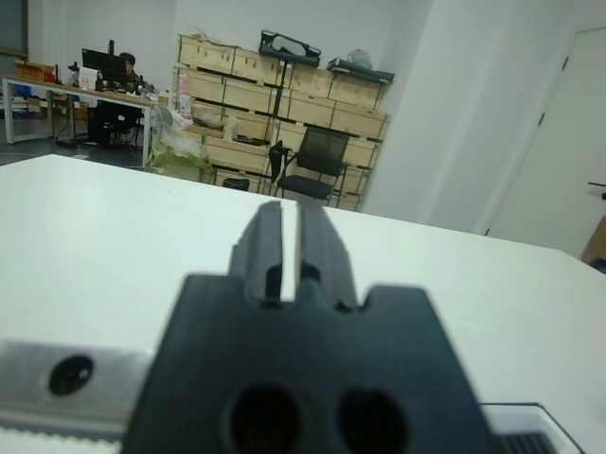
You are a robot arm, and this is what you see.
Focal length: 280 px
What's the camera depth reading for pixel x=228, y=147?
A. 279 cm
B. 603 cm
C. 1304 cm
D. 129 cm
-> A
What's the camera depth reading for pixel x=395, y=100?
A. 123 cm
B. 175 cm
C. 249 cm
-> C
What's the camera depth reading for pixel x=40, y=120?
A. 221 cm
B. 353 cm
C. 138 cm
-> B
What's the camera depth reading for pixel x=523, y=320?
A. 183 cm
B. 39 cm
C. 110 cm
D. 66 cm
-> B
